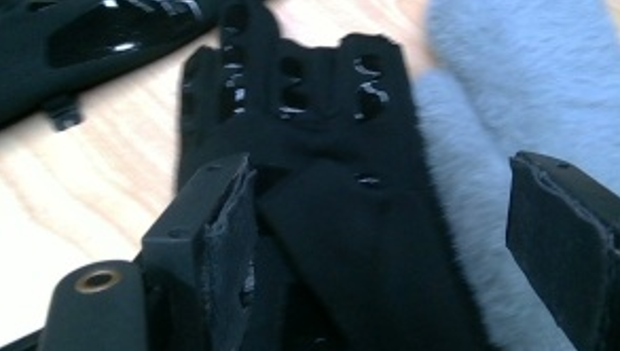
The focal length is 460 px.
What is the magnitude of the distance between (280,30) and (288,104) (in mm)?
48

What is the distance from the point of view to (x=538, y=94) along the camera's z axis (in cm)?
16.7

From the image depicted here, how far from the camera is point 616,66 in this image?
0.174 meters

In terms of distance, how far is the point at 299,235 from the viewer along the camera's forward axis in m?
0.152

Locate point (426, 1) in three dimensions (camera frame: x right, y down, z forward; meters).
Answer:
(0.059, -0.089, 0.225)

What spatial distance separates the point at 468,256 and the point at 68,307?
0.120 m

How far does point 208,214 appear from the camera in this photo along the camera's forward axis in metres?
0.077

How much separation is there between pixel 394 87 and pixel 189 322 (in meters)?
0.130

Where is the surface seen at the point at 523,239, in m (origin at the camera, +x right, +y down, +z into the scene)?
(0.043, 0.013, 0.089)

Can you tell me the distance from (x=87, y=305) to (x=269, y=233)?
9.2cm

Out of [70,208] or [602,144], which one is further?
[70,208]

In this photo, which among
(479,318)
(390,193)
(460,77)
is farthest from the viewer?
(460,77)

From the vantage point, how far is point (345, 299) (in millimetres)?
144

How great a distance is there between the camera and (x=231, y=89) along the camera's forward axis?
182 mm

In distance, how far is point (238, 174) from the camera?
94mm

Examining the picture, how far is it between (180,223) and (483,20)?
0.164 metres

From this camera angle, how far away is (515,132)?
16.5 centimetres

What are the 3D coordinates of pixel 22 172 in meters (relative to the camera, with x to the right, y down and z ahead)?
(-0.113, -0.002, 0.189)

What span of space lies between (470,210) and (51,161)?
0.533ft

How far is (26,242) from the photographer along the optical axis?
175 mm

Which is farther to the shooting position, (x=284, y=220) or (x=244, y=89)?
(x=244, y=89)

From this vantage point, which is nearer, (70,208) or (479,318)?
(479,318)

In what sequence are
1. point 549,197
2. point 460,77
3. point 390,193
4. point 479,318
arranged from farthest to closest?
point 460,77
point 390,193
point 479,318
point 549,197
